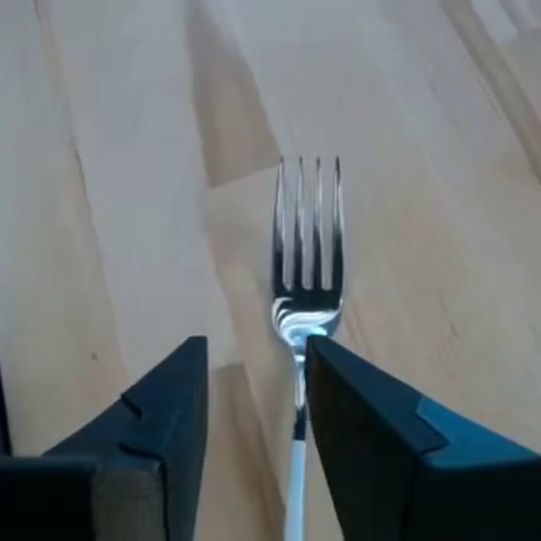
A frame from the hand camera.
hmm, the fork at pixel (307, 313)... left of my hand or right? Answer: Right.
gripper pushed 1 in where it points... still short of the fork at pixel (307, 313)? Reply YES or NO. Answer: YES.
